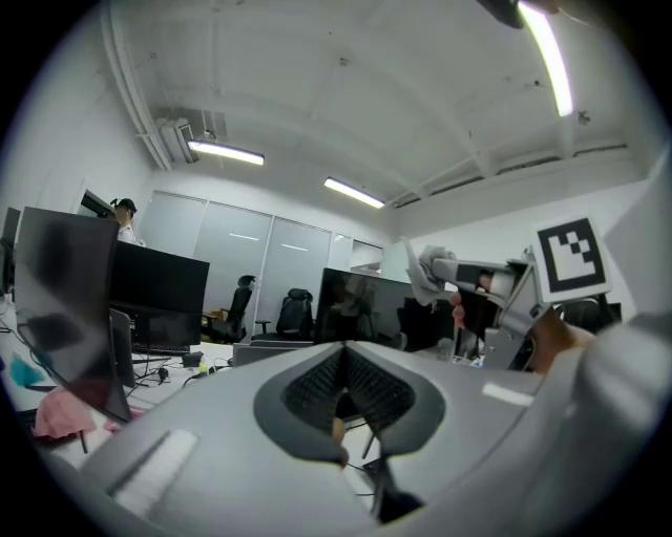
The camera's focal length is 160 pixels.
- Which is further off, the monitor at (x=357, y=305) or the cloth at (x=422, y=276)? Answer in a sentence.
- Of the monitor at (x=357, y=305) and the cloth at (x=422, y=276), the camera is farther from the monitor.
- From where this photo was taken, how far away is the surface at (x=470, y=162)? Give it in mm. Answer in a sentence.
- The surface at (x=470, y=162) sits 2054 mm from the camera.
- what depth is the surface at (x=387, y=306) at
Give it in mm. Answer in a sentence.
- The depth of the surface at (x=387, y=306) is 363 mm.
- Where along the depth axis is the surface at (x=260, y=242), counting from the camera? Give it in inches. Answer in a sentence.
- From where the picture was taken, the surface at (x=260, y=242) is about 99 in away.
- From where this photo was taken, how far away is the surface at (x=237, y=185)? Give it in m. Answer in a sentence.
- The range from the camera to the surface at (x=237, y=185) is 2.38 m.
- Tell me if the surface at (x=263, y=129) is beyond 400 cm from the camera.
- No
